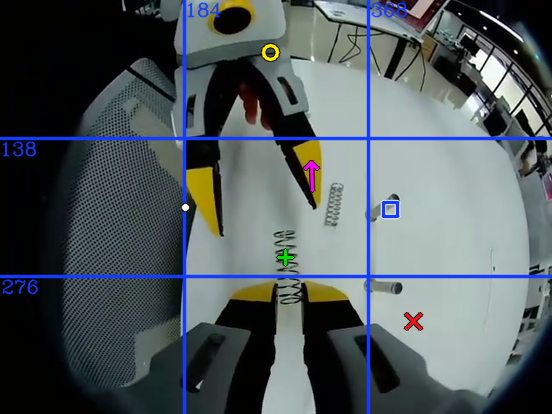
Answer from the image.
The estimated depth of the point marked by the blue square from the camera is 21.5 cm.
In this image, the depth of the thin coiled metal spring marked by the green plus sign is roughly 19.2 cm.
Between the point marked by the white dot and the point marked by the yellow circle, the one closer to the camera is the point marked by the yellow circle.
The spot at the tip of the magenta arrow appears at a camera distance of 12.2 cm.
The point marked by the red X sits 15.8 cm from the camera.
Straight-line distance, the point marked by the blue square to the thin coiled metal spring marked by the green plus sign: 15.0 cm.
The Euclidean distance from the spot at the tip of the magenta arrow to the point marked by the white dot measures 18.9 cm.
